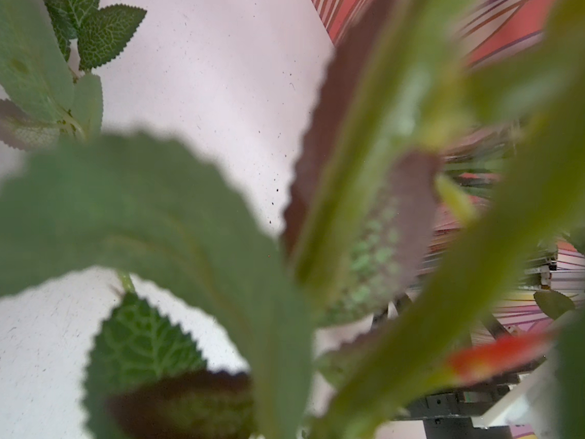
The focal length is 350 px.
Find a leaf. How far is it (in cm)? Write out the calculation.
Pixel: (110, 24)
Endpoints: (81, 68), (123, 4)
Size in pixels = sqrt((123 - 81)^2 + (68 - 4)^2) = 77 px
Real size ≈ 3.4 cm
Depth = focal length * real size / size in pixels = 350 * 3.4 / 77 = 15.5 cm
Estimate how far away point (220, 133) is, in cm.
27.3
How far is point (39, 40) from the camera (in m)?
0.131
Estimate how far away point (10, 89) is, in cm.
12.3
